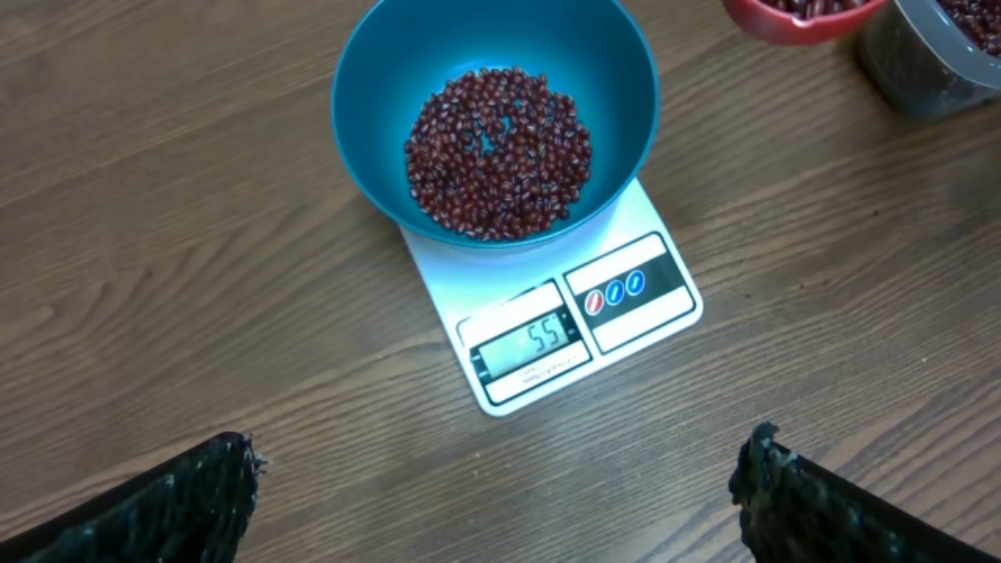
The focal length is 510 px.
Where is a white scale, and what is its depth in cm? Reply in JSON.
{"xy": [554, 307], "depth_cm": 31.4}
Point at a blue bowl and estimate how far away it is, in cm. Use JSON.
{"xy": [423, 39], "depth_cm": 30.5}
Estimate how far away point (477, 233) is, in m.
0.30
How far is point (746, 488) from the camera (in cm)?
9.8
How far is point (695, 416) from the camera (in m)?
0.31
